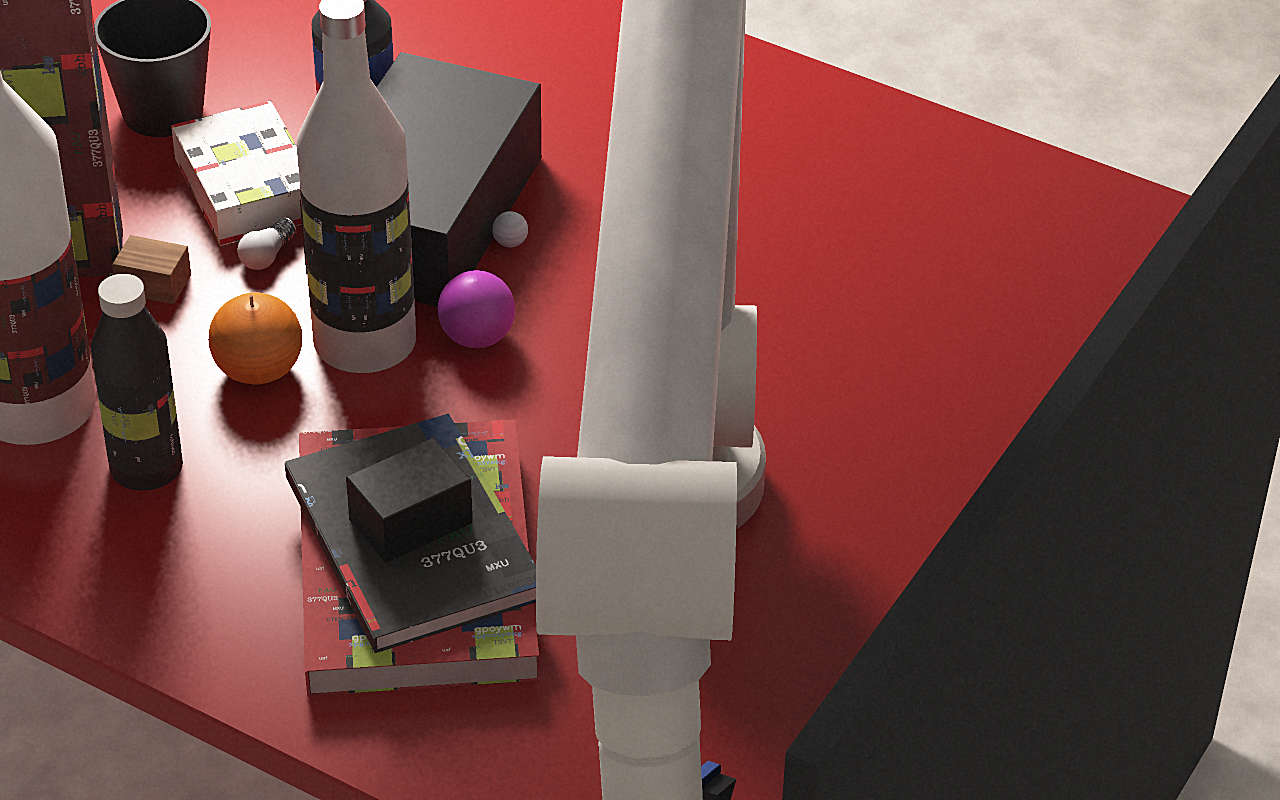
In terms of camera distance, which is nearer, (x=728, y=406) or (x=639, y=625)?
(x=639, y=625)

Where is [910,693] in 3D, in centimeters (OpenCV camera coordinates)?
(15.6, 16.9, 172.5)

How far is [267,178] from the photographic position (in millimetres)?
2287

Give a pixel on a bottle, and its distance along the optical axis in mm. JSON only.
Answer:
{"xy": [135, 388], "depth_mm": 2026}

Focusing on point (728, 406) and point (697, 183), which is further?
point (728, 406)

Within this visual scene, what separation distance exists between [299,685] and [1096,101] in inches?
67.22

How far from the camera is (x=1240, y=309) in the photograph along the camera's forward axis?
84.12 inches

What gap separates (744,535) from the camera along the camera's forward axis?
81.43 inches

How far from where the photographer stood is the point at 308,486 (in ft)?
6.693

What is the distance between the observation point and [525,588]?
197.4 centimetres

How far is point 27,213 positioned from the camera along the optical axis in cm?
198.9

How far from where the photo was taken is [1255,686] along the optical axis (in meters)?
2.773

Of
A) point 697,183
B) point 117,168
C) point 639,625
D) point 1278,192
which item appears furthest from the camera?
point 117,168

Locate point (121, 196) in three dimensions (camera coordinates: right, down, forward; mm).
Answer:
(-403, -158, 2325)

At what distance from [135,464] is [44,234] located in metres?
0.176

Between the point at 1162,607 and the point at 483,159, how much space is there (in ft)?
2.035

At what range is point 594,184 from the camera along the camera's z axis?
2342 mm

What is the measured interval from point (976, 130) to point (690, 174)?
0.723 meters

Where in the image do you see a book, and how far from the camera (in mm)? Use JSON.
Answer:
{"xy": [429, 573], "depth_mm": 1983}
